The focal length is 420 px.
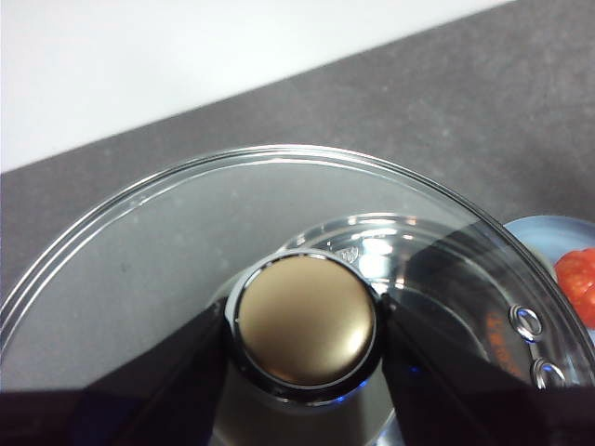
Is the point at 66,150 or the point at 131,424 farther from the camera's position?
the point at 66,150

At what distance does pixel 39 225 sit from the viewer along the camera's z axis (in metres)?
0.61

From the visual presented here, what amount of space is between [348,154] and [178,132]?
0.59m

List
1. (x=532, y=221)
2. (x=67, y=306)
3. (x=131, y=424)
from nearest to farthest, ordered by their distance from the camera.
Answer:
(x=131, y=424)
(x=67, y=306)
(x=532, y=221)

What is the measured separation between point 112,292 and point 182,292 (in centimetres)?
2.8

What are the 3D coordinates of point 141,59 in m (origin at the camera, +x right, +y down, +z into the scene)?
(-0.254, -0.256, 0.662)

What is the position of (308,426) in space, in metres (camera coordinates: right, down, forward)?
(0.001, 0.058, 0.122)

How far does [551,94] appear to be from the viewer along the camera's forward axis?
0.70m

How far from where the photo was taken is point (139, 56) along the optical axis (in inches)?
25.84

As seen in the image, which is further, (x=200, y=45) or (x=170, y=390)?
(x=200, y=45)

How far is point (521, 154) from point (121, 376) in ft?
2.14

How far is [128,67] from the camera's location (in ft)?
2.17

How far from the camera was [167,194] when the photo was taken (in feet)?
0.59

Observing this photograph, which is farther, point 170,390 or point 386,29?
point 386,29

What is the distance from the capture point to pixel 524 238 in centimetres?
51.1

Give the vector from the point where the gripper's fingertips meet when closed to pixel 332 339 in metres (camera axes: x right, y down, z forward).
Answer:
(0.006, -0.001, -0.018)

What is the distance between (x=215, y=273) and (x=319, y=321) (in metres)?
0.09

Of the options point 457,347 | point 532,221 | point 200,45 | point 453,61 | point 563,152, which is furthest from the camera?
point 453,61

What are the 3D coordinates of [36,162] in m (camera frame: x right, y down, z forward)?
(-0.441, -0.102, 0.699)

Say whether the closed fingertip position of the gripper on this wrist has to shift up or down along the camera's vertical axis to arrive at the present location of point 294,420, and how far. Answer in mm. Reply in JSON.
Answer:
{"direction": "down", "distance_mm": 27}

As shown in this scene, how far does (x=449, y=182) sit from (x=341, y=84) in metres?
0.30

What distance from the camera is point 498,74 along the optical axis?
74.8cm

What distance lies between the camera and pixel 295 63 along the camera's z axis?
30.99 inches

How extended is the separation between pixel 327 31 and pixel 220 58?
203mm

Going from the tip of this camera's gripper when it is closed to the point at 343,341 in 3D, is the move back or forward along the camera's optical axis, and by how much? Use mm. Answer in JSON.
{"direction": "back", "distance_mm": 18}

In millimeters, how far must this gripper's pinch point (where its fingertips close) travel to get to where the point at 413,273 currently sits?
74

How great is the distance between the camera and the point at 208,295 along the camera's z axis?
18.5 centimetres
